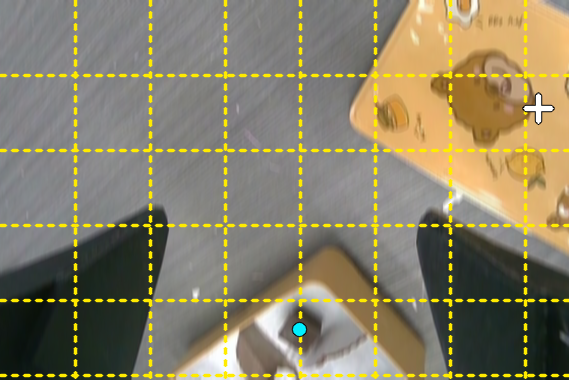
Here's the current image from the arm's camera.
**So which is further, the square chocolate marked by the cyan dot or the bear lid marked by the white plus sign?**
The square chocolate.

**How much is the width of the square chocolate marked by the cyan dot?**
Around 28 millimeters.

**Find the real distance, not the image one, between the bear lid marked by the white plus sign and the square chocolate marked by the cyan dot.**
Around 225 millimeters.

